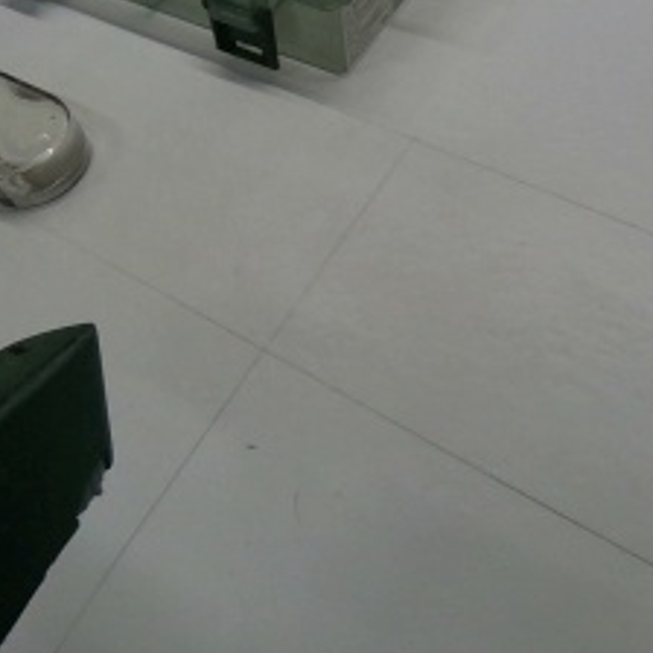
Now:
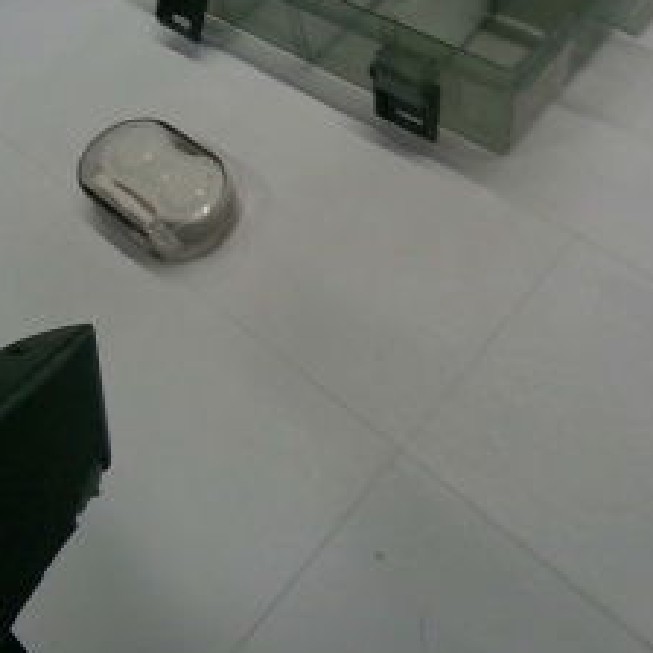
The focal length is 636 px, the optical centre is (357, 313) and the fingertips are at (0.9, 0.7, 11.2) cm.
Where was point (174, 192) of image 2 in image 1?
[18, 137]
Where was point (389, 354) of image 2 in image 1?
[247, 265]
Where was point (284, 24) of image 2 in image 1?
out of view
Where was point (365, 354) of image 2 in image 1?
[224, 268]
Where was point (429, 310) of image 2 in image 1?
[282, 221]
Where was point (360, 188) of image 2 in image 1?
[208, 119]
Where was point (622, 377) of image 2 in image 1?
[464, 257]
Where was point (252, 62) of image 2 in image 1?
[93, 14]
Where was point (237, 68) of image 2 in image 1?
[78, 21]
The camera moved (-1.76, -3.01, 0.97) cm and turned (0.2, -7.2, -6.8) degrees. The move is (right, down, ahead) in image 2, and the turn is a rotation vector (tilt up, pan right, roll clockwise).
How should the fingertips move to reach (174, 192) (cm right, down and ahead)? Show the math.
Match in image 1: (18, 137)
Lens distortion: small
With the camera's turn undone = (18, 137) rotated by (-0.2, 7.2, 6.8) degrees = (136, 117)
Shift in y = 117 − 192 = -75 px
Pixels from centre = 117 − 313 = -196 px
Depth = (focal length × move down − pixels from centre × move ahead) / shift = (636 × (-3.01) − (-196) × 0.97) / (-75) = (-1914.36 − (-190.12)) / (-75) = -1724.24 / (-75) = 23.0 cm
Right of the camera = (x − centre x) × depth / focal length = (174 − 357) × 23.0 / 636 = -6.6 cm
Down from the camera = (y − centre y) × depth / focal length = (192 − 313) × 23.0 / 636 = -4.4 cm
From the fingertips = (right, down, depth) − fingertips = (-6.6, -4.4, 23.0) − (0.9, 0.7, 11.2) = (-7.5, -5.1, 11.8) cm
If I closed now, would that point be between the fingertips? no
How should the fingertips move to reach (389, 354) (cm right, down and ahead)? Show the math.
Match in image 1: (247, 265)
Lens distortion: small
With the camera's turn undone = (247, 265) rotated by (-0.2, 7.2, 6.8) degrees = (334, 260)
Shift in y = 260 − 354 = -94 px
Pixels from centre = 260 − 313 = -53 px
Depth = (focal length × move down − pixels from centre × move ahead) / shift = (636 × (-3.01) − (-53) × 0.97) / (-94) = (-1914.36 − (-51.41)) / (-94) = -1862.95 / (-94) = 19.8 cm
Right of the camera = (x − centre x) × depth / focal length = (389 − 357) × 19.8 / 636 = 1.0 cm
Down from the camera = (y − centre y) × depth / focal length = (354 − 313) × 19.8 / 636 = 1.3 cm
From the fingertips = (right, down, depth) − fingertips = (1.0, 1.3, 19.8) − (0.9, 0.7, 11.2) = (0.1, 0.6, 8.6) cm
If I closed now, would that point be between the fingertips? no
